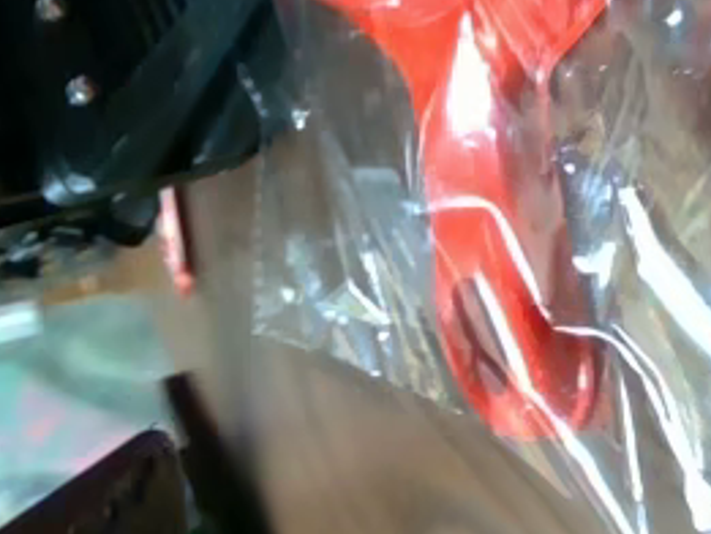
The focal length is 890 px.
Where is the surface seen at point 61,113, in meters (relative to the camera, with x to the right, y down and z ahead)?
(-0.064, -0.034, 0.200)

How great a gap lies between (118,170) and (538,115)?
114mm

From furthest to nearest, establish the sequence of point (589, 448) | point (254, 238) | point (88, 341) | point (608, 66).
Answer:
point (88, 341), point (254, 238), point (589, 448), point (608, 66)

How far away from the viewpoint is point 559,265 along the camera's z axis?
0.127 meters

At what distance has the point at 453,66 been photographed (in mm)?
129

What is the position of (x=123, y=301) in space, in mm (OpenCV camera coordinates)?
(-282, 39, 1149)

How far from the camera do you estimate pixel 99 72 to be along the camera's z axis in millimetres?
198

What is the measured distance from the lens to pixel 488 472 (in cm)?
18.4

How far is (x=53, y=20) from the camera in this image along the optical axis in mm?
196

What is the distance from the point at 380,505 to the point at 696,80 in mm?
201

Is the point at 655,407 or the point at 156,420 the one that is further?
the point at 156,420

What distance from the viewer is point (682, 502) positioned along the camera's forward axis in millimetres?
120

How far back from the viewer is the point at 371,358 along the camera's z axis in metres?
0.233

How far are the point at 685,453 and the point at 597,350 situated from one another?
0.062 feet

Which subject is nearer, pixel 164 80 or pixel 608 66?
pixel 608 66

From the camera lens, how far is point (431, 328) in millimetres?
183

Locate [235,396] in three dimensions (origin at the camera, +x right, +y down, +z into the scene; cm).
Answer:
(-6.2, 6.7, 49.0)

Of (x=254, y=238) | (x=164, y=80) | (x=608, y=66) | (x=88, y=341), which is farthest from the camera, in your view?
(x=88, y=341)

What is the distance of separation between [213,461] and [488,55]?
513 millimetres

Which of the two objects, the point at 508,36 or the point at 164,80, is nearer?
the point at 508,36

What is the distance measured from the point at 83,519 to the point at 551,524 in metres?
0.105

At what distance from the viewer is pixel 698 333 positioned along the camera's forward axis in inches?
4.19

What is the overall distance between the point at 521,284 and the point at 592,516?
0.042 meters
